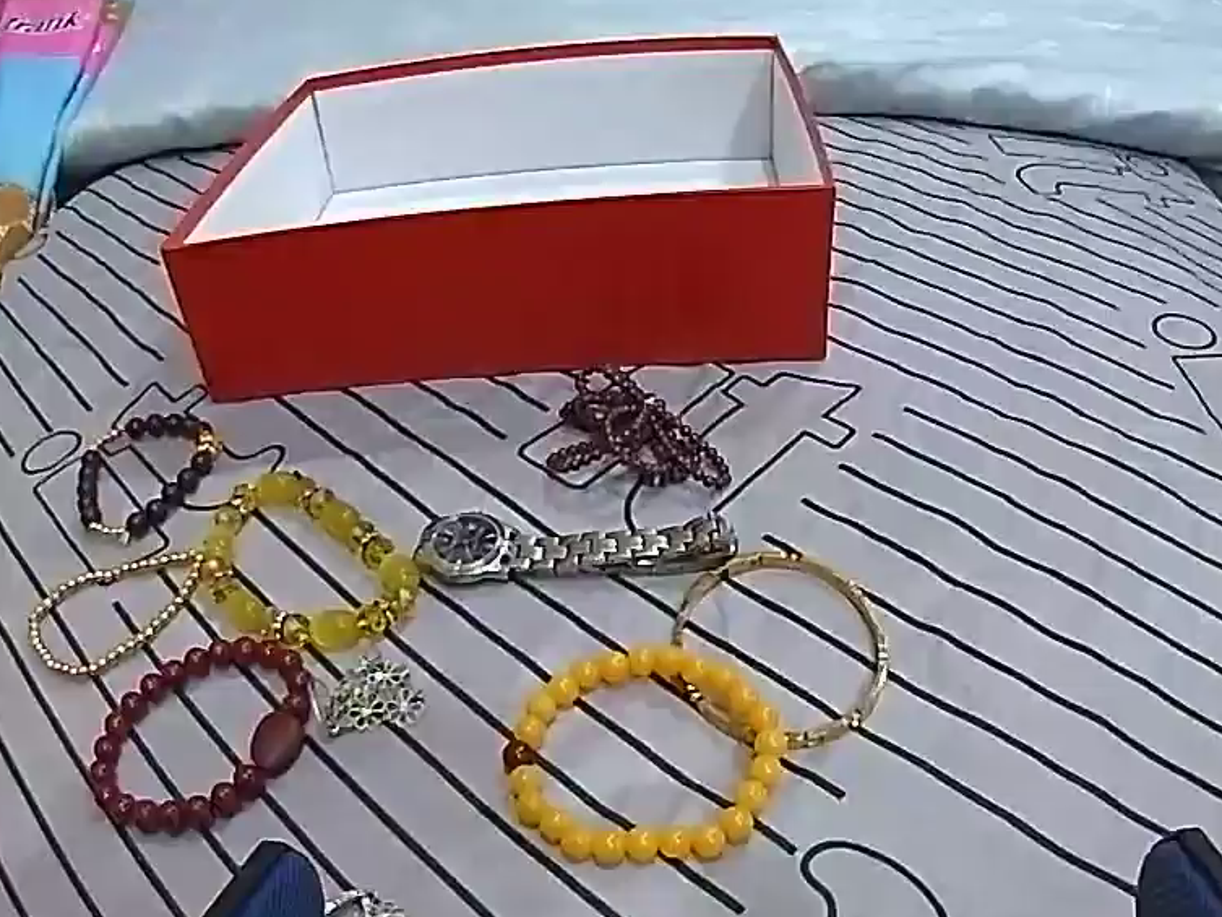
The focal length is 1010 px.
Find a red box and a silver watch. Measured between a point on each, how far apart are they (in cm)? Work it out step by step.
Red box: pixel (633, 202), depth ~ 29.4 cm
Silver watch: pixel (463, 546), depth ~ 27.8 cm
Gap in the image plane ~ 11.6 cm
Depth gap = 29.4 - 27.8 = 1.6 cm
Total distance = sqrt(gap in the image plane**2 + depth gap**2) = sqrt(11.6**2 + 1.6**2) = 11.7 cm
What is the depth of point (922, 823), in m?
0.223
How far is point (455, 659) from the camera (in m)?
0.258
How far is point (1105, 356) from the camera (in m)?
0.345
